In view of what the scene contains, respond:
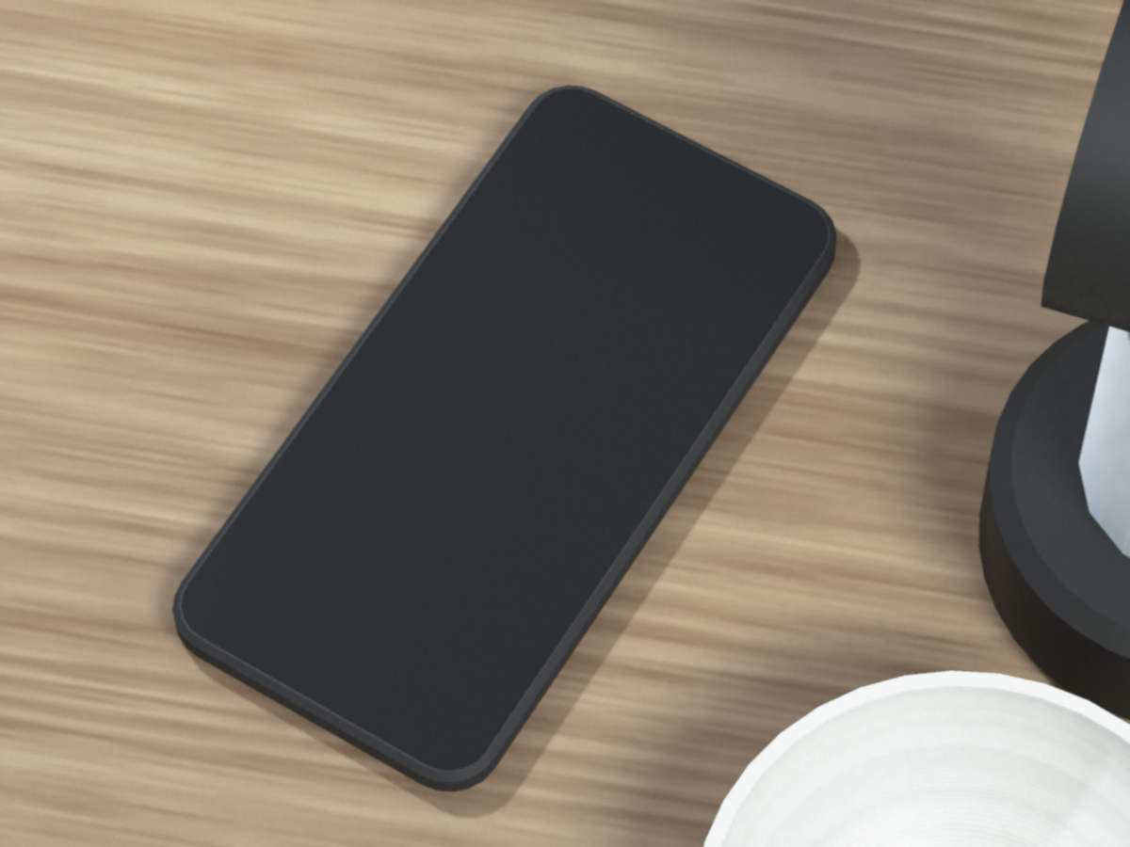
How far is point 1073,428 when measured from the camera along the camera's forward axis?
2.550 feet

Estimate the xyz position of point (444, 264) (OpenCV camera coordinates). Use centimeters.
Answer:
(-2.6, -3.4, 82.8)

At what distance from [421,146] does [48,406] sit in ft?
0.331

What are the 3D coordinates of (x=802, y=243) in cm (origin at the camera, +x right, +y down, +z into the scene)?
(5.1, -3.8, 82.9)

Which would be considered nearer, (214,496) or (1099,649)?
(1099,649)

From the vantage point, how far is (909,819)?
768 millimetres

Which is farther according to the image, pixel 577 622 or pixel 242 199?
pixel 242 199

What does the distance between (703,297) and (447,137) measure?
7.2 cm

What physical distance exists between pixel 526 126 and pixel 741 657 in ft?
0.430

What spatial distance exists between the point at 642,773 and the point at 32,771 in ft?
0.403

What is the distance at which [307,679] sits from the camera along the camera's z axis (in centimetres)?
78.3

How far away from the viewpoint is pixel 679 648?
2.605 feet

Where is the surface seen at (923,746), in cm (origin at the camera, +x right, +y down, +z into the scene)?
(7.0, 6.3, 76.3)

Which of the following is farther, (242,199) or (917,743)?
(242,199)

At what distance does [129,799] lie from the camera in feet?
2.559

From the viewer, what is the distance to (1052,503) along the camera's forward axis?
769 millimetres

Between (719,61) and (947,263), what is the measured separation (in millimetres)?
71

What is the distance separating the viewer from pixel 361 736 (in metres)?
0.778

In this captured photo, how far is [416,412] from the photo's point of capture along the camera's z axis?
811 millimetres

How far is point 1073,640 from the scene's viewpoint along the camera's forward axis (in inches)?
30.13

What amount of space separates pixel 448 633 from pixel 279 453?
5.5cm
